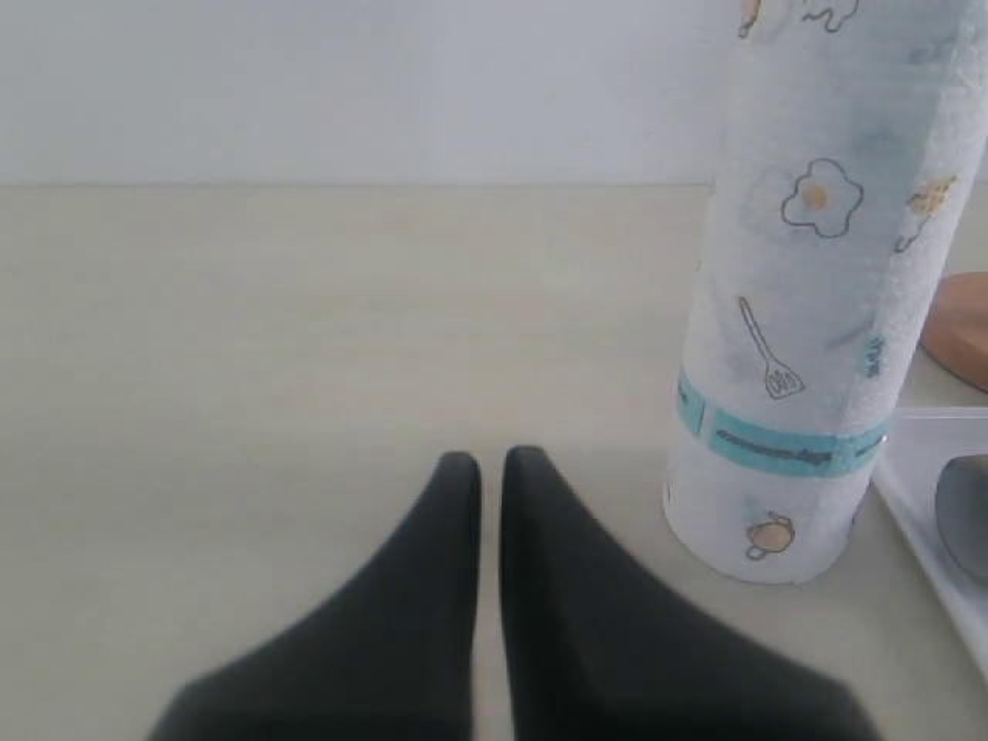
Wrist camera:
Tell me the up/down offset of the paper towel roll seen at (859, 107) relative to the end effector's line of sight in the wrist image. up 5.6 centimetres
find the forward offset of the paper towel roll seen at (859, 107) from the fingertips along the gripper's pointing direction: 12.7 centimetres
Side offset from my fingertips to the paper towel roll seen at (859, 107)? right 10.3 centimetres
